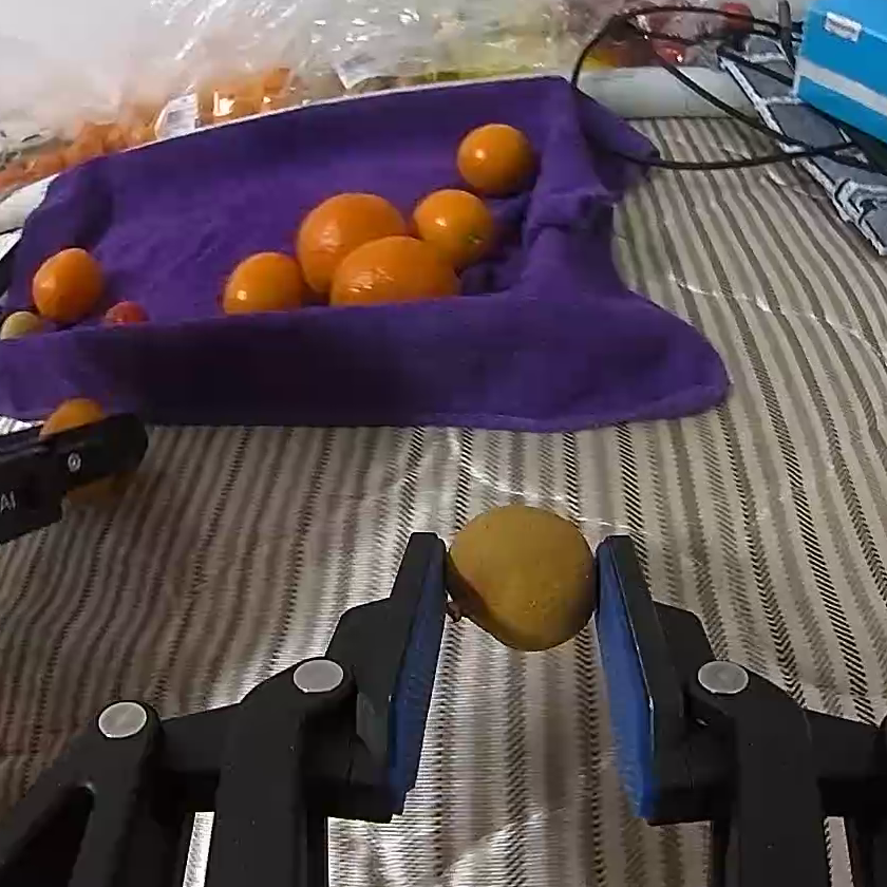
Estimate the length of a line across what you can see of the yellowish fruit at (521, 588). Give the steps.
Physical size ≈ 2.7 cm
Edges: (521, 504), (521, 650)
Apparent size = 650 - 504 = 146 px
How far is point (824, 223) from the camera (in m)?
0.26
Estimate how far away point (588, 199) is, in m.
0.21
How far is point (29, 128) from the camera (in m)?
0.43
